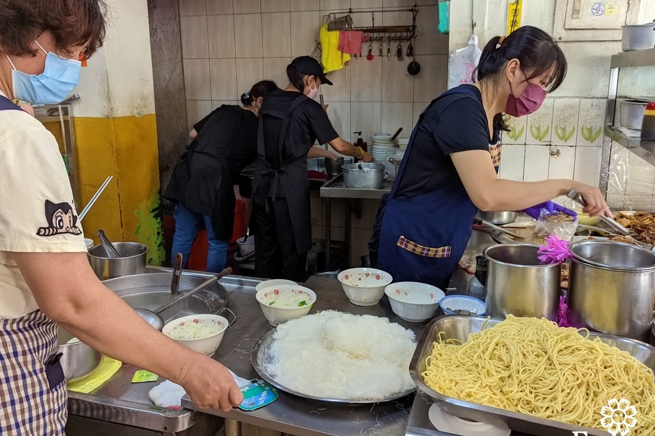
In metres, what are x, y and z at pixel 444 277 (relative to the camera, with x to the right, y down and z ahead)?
(0.50, 0.26, 2.26)

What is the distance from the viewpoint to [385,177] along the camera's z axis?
4.21m

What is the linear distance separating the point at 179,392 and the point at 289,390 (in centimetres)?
32

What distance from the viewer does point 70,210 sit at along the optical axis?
1.04 m

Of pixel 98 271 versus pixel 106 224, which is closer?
pixel 98 271

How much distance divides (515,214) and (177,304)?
1900 mm

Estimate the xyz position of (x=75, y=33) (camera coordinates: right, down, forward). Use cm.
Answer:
(-54, -40, 115)

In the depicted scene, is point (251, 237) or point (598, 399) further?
point (251, 237)

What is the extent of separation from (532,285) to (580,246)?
0.24 m

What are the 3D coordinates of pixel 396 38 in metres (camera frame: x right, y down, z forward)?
(0.61, -1.57, 4.63)

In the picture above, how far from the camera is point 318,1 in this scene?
476cm

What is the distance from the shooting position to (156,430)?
55.4 inches

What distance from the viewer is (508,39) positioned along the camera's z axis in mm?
2029

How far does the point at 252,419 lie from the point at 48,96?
95cm

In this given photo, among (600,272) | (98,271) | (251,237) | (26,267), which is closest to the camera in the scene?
(26,267)

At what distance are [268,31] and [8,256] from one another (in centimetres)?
431

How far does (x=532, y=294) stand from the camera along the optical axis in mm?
1577

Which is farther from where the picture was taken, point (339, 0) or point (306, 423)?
point (339, 0)

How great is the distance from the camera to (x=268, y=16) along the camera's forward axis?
4.94 m

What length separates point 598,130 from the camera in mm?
3111

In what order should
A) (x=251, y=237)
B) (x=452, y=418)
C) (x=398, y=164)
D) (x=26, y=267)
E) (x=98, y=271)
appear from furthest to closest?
(x=251, y=237), (x=398, y=164), (x=98, y=271), (x=452, y=418), (x=26, y=267)

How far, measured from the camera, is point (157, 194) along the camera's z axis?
459 centimetres

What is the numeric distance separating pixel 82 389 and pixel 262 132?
8.73 ft
